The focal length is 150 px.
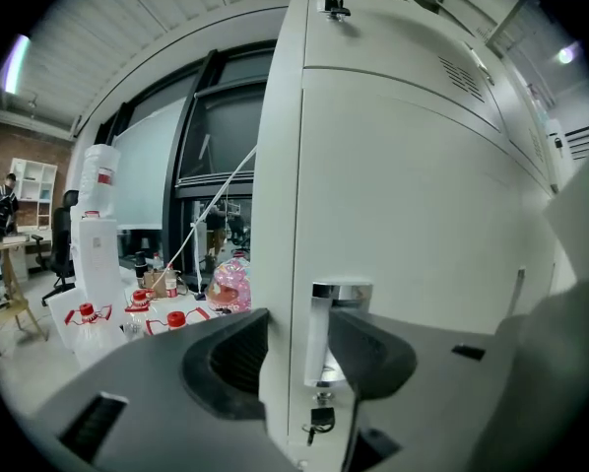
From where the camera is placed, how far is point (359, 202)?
0.098 m

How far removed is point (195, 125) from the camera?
2.849 feet

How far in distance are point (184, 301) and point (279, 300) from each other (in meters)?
0.868

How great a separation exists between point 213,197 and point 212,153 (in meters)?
0.430

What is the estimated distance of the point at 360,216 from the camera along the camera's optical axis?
3.86 inches

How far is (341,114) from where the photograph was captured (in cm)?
9.6

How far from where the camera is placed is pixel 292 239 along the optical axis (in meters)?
0.102

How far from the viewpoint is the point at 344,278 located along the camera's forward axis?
0.100 m

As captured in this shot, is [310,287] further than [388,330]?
Yes

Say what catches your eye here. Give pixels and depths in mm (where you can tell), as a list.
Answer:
- water dispenser (97, 236)
- chrome handle (318, 331): 99 mm
- small key (321, 420)
- pink bag (229, 283): 622 mm

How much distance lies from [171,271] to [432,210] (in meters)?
1.027

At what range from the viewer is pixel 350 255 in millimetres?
99

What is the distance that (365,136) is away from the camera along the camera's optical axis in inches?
3.75

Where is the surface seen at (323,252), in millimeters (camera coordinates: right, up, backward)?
(20, -12, -101)

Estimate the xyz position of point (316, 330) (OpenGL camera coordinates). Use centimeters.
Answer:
(1.6, -7.1, -9.9)

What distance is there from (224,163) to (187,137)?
0.350 meters

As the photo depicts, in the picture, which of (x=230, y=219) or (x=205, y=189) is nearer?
(x=205, y=189)

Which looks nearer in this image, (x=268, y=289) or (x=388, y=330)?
(x=388, y=330)
